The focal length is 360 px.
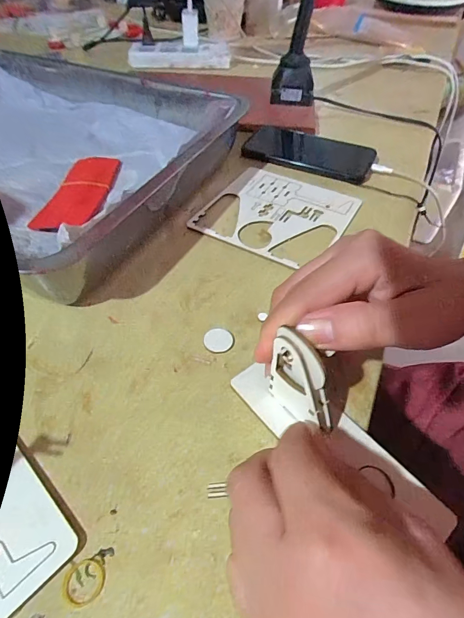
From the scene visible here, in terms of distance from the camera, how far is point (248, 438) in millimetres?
232

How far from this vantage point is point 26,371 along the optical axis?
0.860ft

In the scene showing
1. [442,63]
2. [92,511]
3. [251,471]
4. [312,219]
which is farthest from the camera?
[442,63]

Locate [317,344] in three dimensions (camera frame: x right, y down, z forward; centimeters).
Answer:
(4.4, 1.9, 18.9)

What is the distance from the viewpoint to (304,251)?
0.350 m

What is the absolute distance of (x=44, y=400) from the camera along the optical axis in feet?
0.812

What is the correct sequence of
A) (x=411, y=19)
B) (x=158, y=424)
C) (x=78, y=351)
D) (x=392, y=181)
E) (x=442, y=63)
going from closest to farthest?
(x=158, y=424) < (x=78, y=351) < (x=392, y=181) < (x=442, y=63) < (x=411, y=19)

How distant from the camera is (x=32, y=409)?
242mm

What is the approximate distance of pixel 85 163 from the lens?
0.436 m

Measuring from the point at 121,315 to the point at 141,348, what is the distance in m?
0.040

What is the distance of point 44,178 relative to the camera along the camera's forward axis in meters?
0.420

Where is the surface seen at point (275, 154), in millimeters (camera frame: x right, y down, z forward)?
(58, -204, 478)

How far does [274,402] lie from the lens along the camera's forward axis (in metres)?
0.245

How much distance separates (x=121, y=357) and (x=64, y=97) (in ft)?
1.487

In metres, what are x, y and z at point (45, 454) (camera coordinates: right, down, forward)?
(-0.115, 0.089, 0.223)

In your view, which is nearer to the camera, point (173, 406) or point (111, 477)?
point (111, 477)

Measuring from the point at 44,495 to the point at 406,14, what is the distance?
1.255m

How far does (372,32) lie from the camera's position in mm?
850

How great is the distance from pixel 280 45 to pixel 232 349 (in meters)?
0.867

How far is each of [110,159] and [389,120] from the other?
0.420 m

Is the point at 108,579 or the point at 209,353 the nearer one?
the point at 108,579

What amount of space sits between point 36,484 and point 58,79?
1.819 ft

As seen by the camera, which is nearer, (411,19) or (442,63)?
(442,63)
